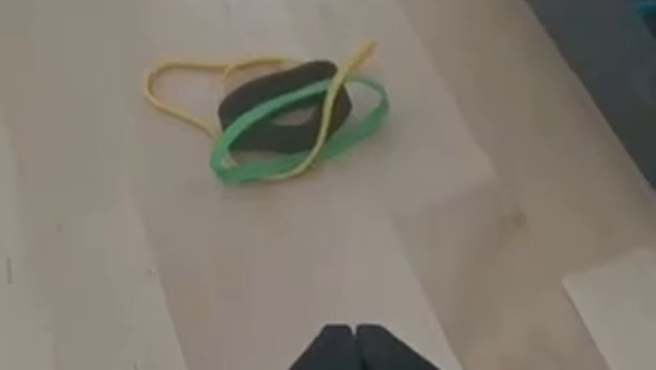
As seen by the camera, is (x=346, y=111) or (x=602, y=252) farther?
(x=346, y=111)

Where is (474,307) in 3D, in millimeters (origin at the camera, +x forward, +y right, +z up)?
(266, 54, -45)

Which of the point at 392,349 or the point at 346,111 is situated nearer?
the point at 392,349

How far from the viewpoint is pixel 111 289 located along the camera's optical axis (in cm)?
27.7

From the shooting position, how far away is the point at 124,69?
1.092 ft

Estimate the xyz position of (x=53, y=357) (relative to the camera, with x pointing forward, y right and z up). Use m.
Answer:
(0.263, -0.105, -0.066)

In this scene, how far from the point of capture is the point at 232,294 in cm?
27.3

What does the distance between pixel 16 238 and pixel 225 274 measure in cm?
9.2

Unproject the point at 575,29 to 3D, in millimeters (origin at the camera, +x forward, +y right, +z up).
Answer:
(304, 99, 62)

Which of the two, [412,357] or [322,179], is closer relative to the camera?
[412,357]

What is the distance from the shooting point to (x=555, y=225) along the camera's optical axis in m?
0.28

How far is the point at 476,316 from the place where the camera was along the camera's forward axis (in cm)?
26.4

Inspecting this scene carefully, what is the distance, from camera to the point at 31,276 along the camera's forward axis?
28.1cm

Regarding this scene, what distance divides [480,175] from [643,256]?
0.07 meters

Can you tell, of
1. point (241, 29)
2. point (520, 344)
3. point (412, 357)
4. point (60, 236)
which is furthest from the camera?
point (241, 29)

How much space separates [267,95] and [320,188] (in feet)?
0.14

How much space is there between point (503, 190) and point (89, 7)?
216 millimetres

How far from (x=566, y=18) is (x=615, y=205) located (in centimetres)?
8.1

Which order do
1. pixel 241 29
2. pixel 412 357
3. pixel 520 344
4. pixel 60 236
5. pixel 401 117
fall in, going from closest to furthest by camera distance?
pixel 412 357
pixel 520 344
pixel 60 236
pixel 401 117
pixel 241 29

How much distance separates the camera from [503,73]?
0.32m

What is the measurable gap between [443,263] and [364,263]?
0.03 metres

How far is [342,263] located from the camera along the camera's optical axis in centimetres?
27.8

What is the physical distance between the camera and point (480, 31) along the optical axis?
0.33m
